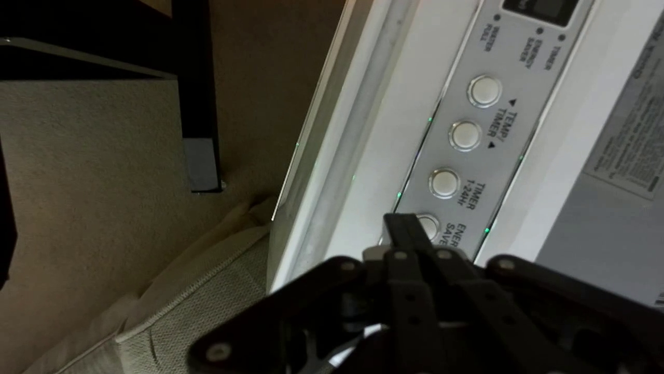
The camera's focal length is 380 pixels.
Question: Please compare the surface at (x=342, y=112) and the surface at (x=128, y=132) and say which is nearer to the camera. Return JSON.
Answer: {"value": "surface at (x=342, y=112)"}

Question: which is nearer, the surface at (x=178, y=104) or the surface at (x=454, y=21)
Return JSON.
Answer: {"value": "surface at (x=454, y=21)"}

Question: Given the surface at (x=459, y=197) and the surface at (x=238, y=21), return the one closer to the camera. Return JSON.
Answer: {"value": "surface at (x=459, y=197)"}

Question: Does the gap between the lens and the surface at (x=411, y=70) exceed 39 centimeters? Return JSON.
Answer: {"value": false}

